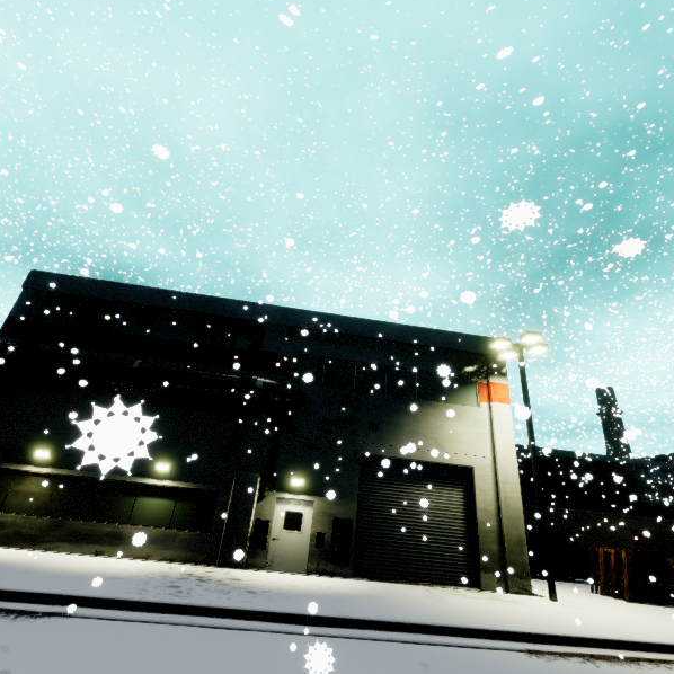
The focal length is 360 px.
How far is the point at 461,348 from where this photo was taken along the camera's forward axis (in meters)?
17.9

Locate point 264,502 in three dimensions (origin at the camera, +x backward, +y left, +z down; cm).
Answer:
(-1405, 282, 653)

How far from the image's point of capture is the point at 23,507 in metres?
13.2

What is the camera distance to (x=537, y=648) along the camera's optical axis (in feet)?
24.2

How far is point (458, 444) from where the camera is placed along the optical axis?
629 inches

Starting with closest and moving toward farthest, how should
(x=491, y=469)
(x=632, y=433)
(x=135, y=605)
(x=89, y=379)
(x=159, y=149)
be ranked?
1. (x=159, y=149)
2. (x=632, y=433)
3. (x=135, y=605)
4. (x=89, y=379)
5. (x=491, y=469)

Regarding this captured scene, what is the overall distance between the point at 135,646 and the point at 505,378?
16.7 m

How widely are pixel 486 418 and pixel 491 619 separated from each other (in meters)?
9.18

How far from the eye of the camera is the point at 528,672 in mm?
6217

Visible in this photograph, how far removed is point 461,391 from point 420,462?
4035 millimetres

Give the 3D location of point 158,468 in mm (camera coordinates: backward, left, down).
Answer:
(-13968, 6906, 5147)

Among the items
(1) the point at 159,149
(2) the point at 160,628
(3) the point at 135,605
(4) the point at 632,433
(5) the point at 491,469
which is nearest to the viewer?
(1) the point at 159,149

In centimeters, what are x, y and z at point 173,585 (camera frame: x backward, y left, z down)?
(-883, 404, 617)

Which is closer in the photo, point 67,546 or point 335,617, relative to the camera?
point 335,617

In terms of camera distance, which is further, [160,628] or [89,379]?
[89,379]

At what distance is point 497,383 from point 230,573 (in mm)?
13700

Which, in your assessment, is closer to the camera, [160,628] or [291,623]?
[160,628]

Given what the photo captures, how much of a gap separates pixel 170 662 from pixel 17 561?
779 centimetres

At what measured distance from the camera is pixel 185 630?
661cm

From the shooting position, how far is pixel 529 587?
13616mm

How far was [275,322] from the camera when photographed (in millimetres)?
17271

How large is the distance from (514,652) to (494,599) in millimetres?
4791

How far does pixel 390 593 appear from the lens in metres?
10.6
